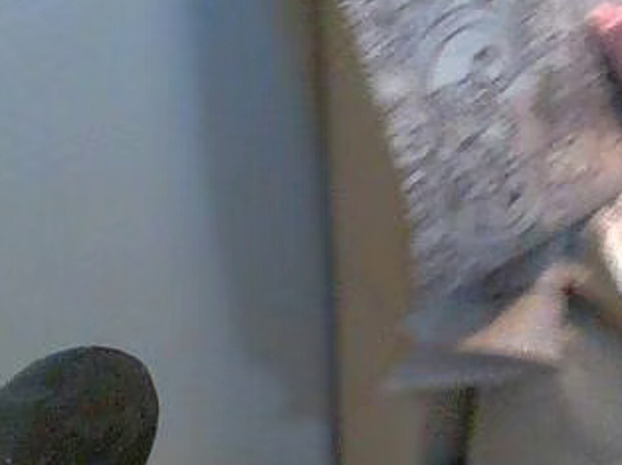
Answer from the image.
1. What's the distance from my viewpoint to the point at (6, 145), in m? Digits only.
0.567
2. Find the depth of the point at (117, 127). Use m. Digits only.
0.600
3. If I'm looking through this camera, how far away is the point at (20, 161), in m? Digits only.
0.576
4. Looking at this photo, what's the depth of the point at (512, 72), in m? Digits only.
0.501
